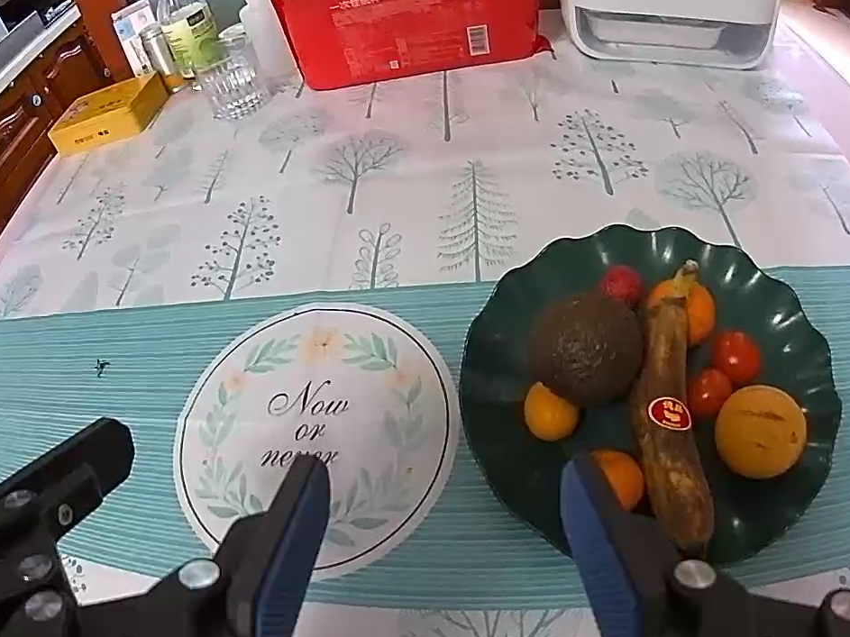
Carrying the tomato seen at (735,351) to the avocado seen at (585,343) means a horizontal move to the left in the frame.
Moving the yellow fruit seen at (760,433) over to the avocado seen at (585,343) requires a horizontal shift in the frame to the left.
